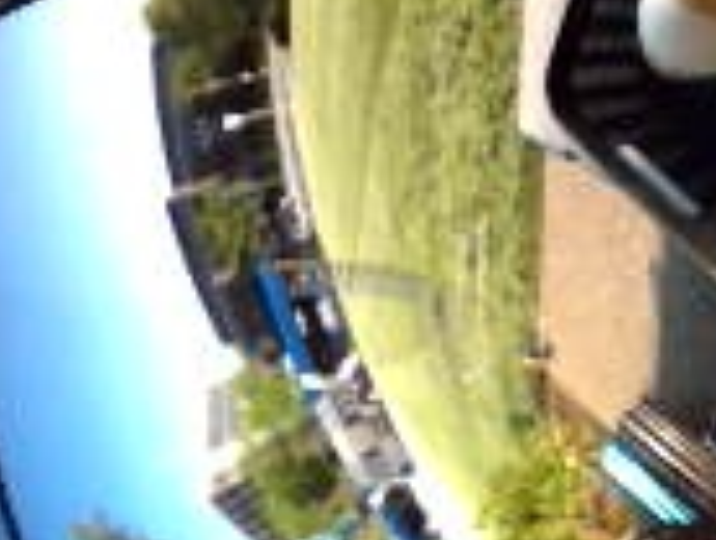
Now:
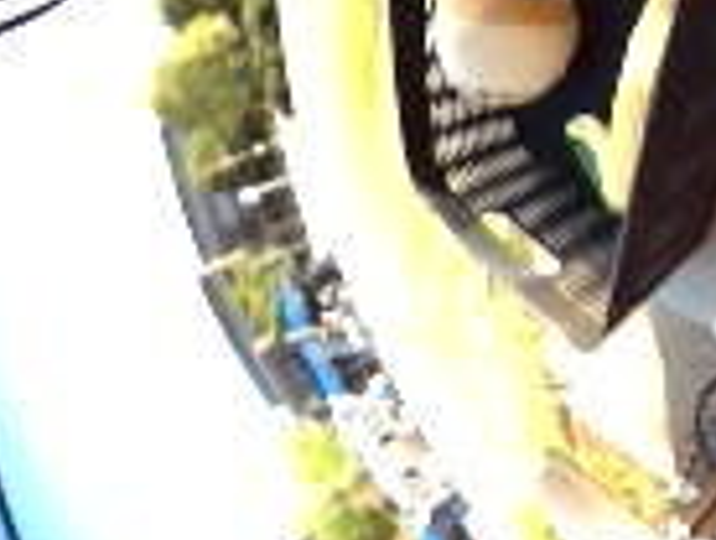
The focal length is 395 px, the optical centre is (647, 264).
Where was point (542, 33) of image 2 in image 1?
out of view
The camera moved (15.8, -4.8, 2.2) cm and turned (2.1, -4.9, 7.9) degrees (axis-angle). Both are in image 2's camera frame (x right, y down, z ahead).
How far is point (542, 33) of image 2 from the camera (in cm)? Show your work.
Same point in image 1: out of view, so can't triangulate
Depth ≈ 28.0 cm
